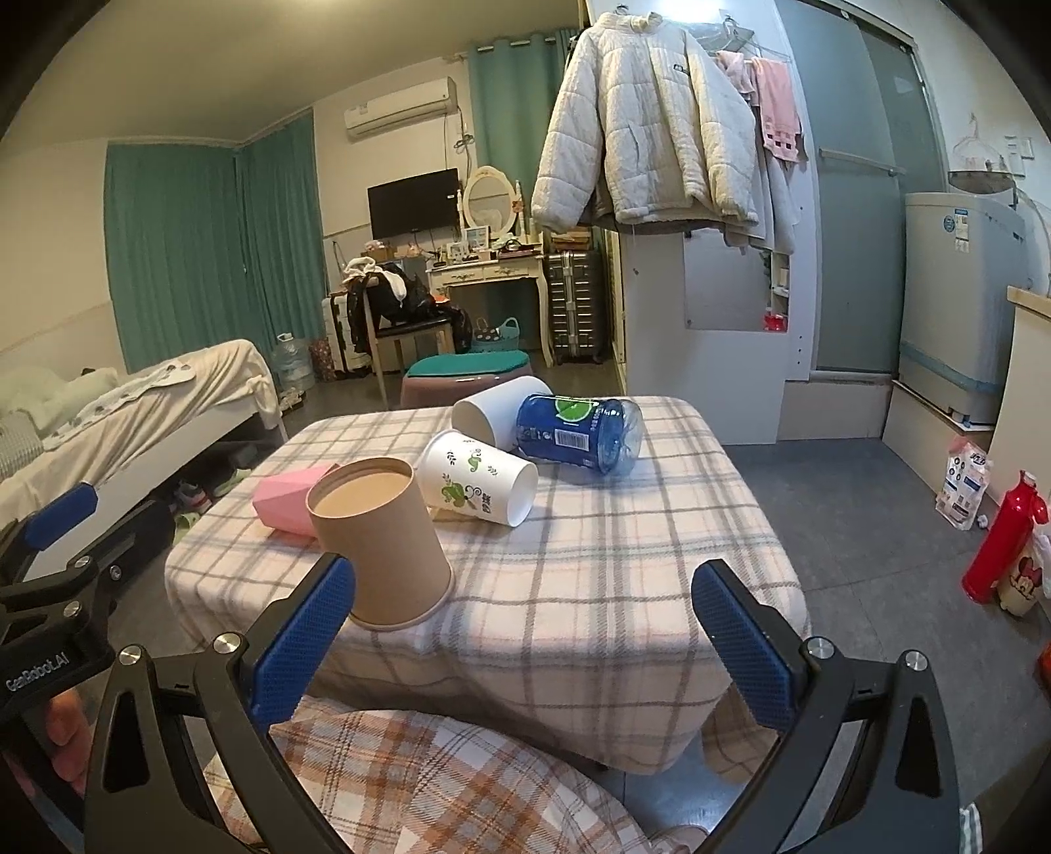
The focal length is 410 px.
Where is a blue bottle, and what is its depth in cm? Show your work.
Position in the image: (578, 431)
Edge pixels: (516, 432), (641, 438)
Apparent size = sqrt((641 - 516)**2 + (438 - 432)**2) = 125 px
Real size ~ 12.1 cm
Depth = focal length * real size / apparent size = 410 * 12.1 / 125 = 39.7 cm
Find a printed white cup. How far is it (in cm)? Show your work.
Position in the image: (465, 475)
Edge pixels: (419, 458), (532, 505)
Apparent size = sqrt((532 - 419)**2 + (505 - 458)**2) = 122 px
Real size ~ 10.1 cm
Depth = focal length * real size / apparent size = 410 * 10.1 / 122 = 33.9 cm
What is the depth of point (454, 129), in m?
2.286
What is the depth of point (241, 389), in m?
1.490
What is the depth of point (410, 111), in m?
2.153
